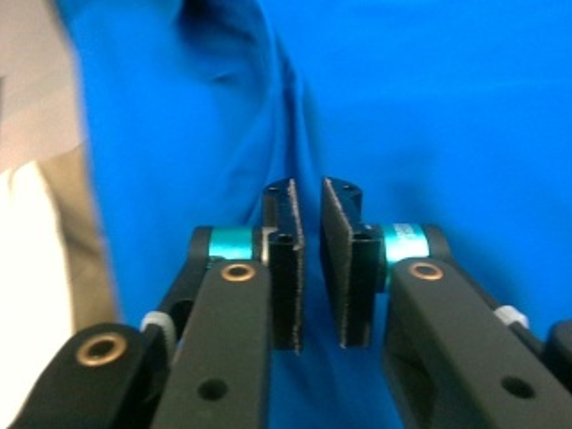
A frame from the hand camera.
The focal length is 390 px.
[request] At what distance from the camera does the spot at pixel (503, 385) appear? Tell me briefly.
[reply] 2.0 inches, roughly.
[request] Need the farther of the spot at pixel (358, 301) and the spot at pixel (167, 361) from the camera. Tell me briefly.
[reply] Farther: the spot at pixel (358, 301)
[request] Does the gap between the lens and the spot at pixel (488, 328) exceed 1 inch?
[reply] yes
[request] What depth would a depth sensor at the camera report for the spot at pixel (403, 279)? Tell me briefly.
[reply] Roughly 2.8 inches from the viewpoint.
[request] For this photo, is the spot at pixel (376, 397) or the spot at pixel (109, 285) closer to the camera? Tell me briefly.
[reply] The closer one is the spot at pixel (376, 397).
